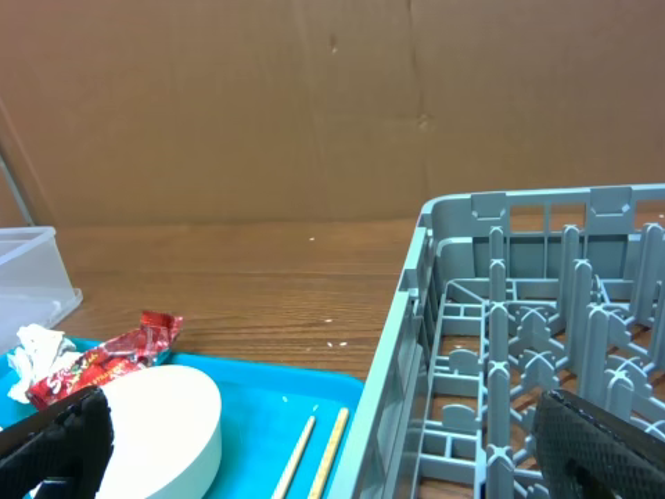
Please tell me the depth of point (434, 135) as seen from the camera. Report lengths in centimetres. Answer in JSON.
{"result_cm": 57.8}
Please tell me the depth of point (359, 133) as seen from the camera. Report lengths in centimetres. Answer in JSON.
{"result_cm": 61.0}
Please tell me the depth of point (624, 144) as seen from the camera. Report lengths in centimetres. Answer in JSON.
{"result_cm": 51.4}
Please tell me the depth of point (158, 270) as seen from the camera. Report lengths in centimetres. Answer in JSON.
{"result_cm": 62.8}
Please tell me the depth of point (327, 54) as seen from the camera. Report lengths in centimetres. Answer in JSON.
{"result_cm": 57.4}
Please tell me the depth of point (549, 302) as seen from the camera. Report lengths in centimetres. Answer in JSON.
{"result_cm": 39.2}
